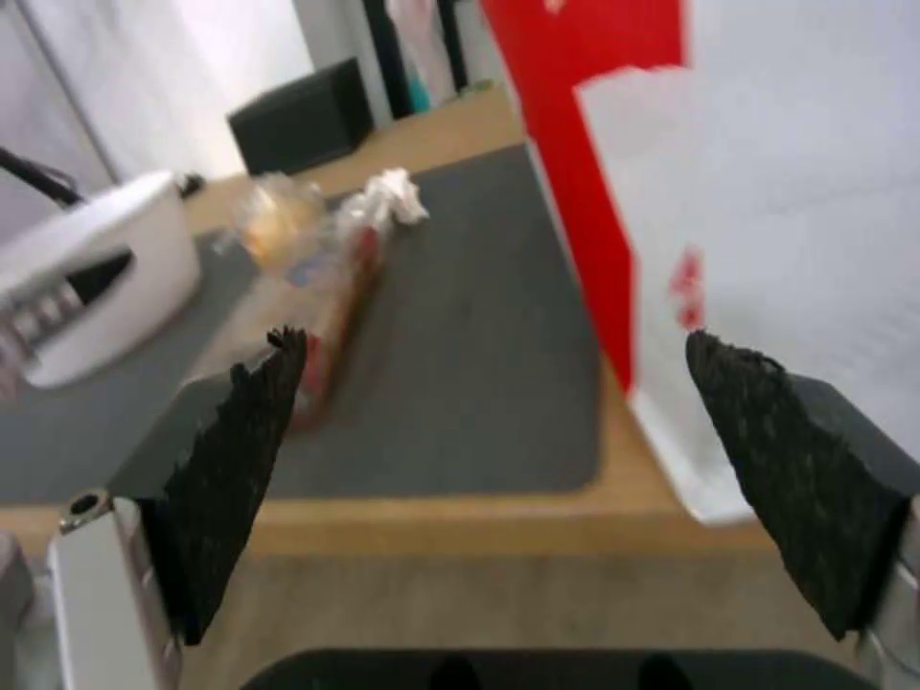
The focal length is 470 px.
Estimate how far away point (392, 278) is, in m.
0.41
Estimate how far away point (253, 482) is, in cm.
9.6
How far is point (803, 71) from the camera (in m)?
0.13
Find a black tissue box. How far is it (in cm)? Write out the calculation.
Pixel: (311, 121)
Endpoints: (240, 149), (366, 99)
Size in the image = sqrt((366 - 240)^2 + (149 - 99)^2) = 136 px
Real size: about 22.4 cm
Distance = focal length * real size / size in the image = 470 * 22.4 / 136 = 77.4 cm
